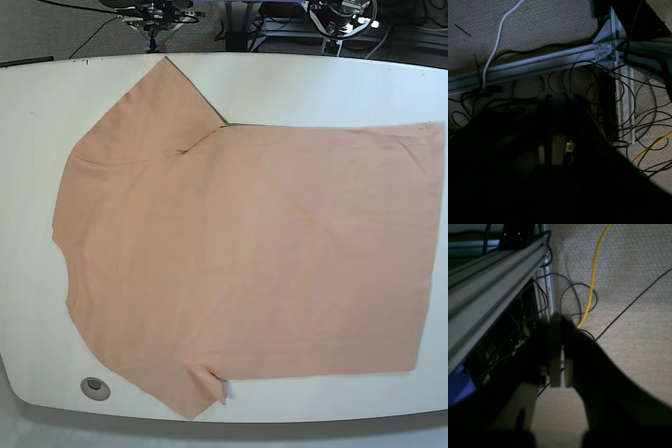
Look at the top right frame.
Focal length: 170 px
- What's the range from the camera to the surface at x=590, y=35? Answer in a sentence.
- From the viewpoint of this photo, the surface at x=590, y=35 is 562mm away.
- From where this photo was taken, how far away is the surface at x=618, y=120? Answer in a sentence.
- Relative to the camera, the surface at x=618, y=120 sits at a depth of 636mm.
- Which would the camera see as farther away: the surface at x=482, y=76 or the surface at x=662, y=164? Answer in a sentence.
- Comparing the surface at x=482, y=76 with the surface at x=662, y=164, the object at greater depth is the surface at x=662, y=164.
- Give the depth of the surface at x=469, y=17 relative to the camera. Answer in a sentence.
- Looking through the camera, the surface at x=469, y=17 is about 558mm away.
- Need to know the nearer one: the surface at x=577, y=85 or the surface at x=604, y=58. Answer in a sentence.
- From the camera's viewpoint, the closer of the surface at x=577, y=85 and the surface at x=604, y=58 is the surface at x=604, y=58.
